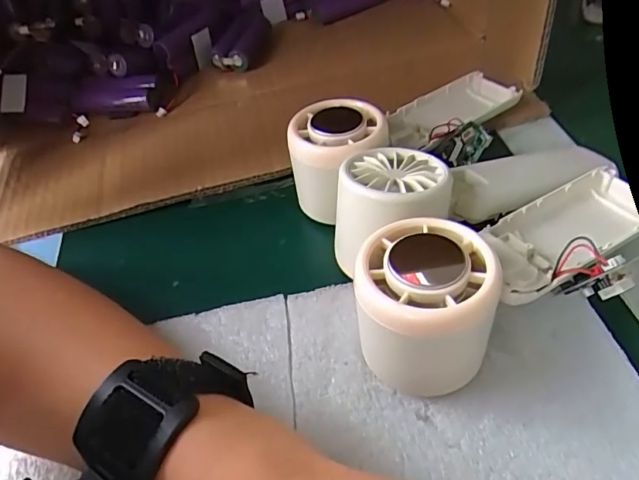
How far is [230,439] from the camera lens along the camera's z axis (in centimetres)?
15.5

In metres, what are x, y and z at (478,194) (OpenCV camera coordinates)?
(0.081, -0.023, 0.253)

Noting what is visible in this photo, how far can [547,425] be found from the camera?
199 mm

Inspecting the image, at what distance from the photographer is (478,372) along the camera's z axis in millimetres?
213

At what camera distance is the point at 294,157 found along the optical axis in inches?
11.12

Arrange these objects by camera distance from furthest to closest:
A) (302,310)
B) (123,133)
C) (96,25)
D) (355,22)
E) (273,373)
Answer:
(355,22)
(96,25)
(123,133)
(302,310)
(273,373)

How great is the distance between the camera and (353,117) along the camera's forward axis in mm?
281

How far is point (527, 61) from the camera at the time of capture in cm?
32.2

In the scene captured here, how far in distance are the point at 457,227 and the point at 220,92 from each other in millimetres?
270

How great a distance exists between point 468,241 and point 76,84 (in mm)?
347

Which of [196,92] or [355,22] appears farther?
[355,22]

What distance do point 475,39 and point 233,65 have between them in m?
0.203

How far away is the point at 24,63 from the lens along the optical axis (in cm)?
41.0

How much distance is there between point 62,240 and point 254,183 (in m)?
0.130

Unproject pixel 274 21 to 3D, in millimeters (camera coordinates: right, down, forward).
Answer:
(-42, -205, 464)

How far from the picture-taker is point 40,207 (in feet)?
1.110

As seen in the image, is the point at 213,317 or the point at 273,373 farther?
the point at 213,317

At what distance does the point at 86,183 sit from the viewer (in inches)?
13.36

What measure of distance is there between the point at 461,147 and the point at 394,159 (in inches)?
2.65

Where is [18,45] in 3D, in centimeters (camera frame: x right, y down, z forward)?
(-24.9, -16.1, 40.9)

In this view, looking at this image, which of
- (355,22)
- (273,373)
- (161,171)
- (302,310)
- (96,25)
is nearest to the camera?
(273,373)

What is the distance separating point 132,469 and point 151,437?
0.033 ft

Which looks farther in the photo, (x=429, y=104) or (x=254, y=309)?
(x=429, y=104)
